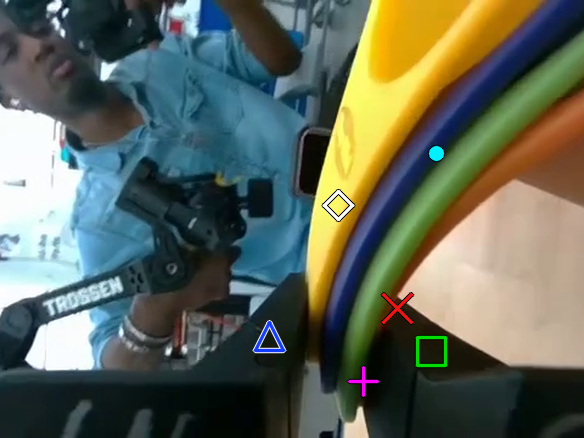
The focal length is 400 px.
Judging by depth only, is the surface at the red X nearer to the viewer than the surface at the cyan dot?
no
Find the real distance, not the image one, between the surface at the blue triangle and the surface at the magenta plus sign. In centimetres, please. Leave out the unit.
2.5
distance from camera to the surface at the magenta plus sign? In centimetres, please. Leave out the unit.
7.9
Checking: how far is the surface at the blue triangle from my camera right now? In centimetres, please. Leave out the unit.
6.9
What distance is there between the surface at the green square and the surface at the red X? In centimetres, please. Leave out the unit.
1.7
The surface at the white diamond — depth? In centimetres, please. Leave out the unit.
7.3
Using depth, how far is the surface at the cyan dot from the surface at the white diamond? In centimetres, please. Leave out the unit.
2.2
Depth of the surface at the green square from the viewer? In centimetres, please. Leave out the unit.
6.4
